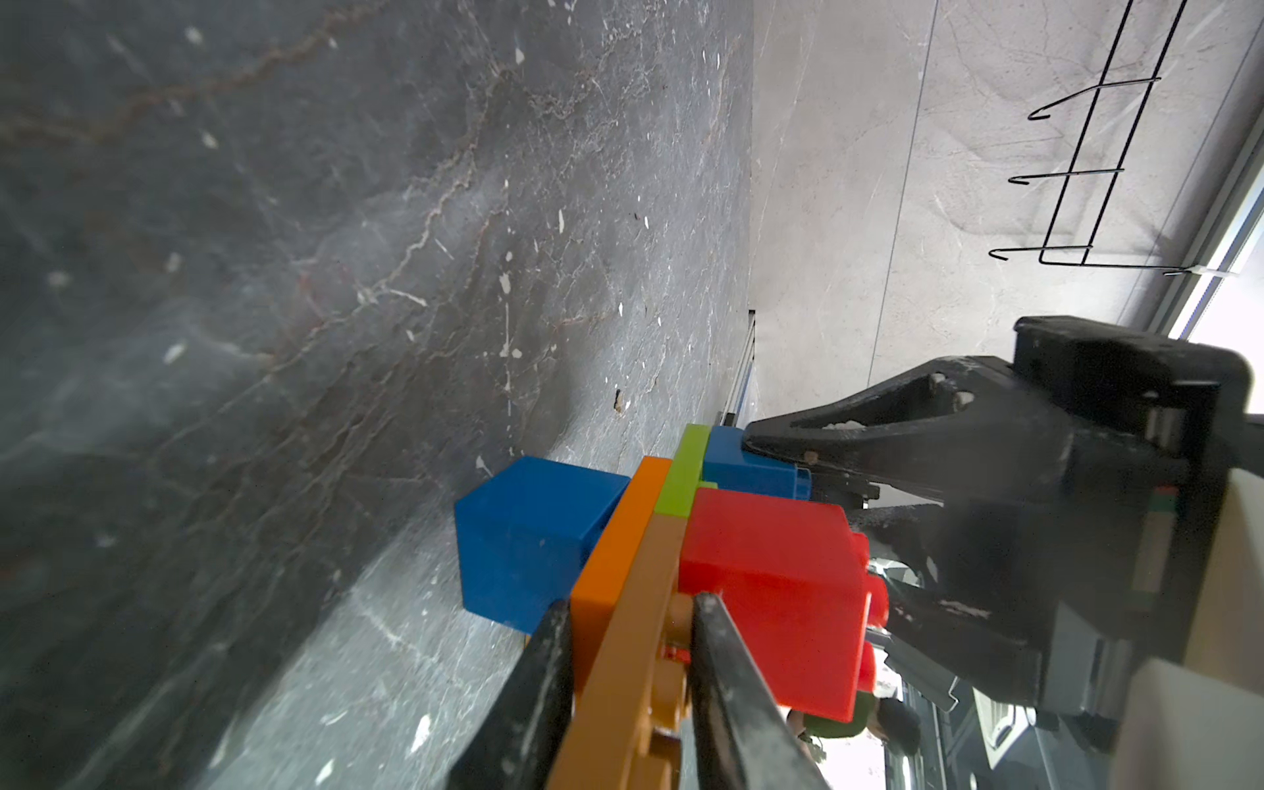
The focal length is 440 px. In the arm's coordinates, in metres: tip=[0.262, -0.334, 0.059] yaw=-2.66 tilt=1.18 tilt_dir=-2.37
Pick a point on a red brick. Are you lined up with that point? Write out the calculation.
Red brick: pixel (771, 600)
Where the gripper would land, going straight down: (501, 586)
Error right in the picture ≈ 0.007 m
Error up in the picture ≈ 0.009 m, ignoring height (the point only appears below the landing spot because of the viewpoint)
Picture right, in the arm's axes = (cos(yaw), sin(yaw)) = (cos(-2.66), sin(-2.66)) = (-0.886, -0.463)
Picture up, in the arm's axes = (-sin(yaw), cos(yaw)) = (0.463, -0.886)
Move = error right × picture right + error up × picture up = 0.007 × (-0.886, -0.463) + 0.009 × (0.463, -0.886) = (-0.002, -0.011) m
Target = tip + move = (0.262, -0.334) + (-0.002, -0.011) = (0.260, -0.345) m
Length of the move = √((-0.002)² + (-0.011)²) = 0.011 m
Lined up (within 0.02 m)? 0.011 < 0.02, so yes
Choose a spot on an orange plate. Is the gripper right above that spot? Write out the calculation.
Orange plate: pixel (617, 548)
Where the gripper would land, going straight down: (501, 586)
Error right in the picture ≈ 0.000 m
Error up in the picture ≈ 0.017 m
Picture right, in the arm's axes = (cos(yaw), sin(yaw)) = (cos(-2.66), sin(-2.66)) = (-0.886, -0.463)
Picture up, in the arm's axes = (-sin(yaw), cos(yaw)) = (0.463, -0.886)
Move = error right × picture right + error up × picture up = 0.000 × (-0.886, -0.463) + 0.017 × (0.463, -0.886) = (0.008, -0.015) m
Target = tip + move = (0.262, -0.334) + (0.008, -0.015) = (0.270, -0.349) m
Length of the move = √(0.008² + (-0.015)²) = 0.017 m
Lined up (within 0.02 m)? 0.017 < 0.02, so yes
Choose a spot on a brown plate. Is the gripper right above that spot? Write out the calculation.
Brown plate: pixel (636, 656)
Where the gripper would land, going straight down: (501, 586)
Error right in the picture ≈ -0.023 m, ignoring height (the point only appears right of the landing spot because of the viewpoint)
Error up in the picture ≈ 0.015 m, ignoring height (the point only appears below the landing spot because of the viewpoint)
Picture right, in the arm's axes = (cos(yaw), sin(yaw)) = (cos(-2.66), sin(-2.66)) = (-0.886, -0.463)
Picture up, in the arm's axes = (-sin(yaw), cos(yaw)) = (0.463, -0.886)
Move = error right × picture right + error up × picture up = -0.023 × (-0.886, -0.463) + 0.015 × (0.463, -0.886) = (0.027, -0.003) m
Target = tip + move = (0.262, -0.334) + (0.027, -0.003) = (0.289, -0.337) m
Length of the move = √(0.027² + (-0.003)²) = 0.027 m
Lined up (within 0.02 m)? 0.027 ≥ 0.02, so no
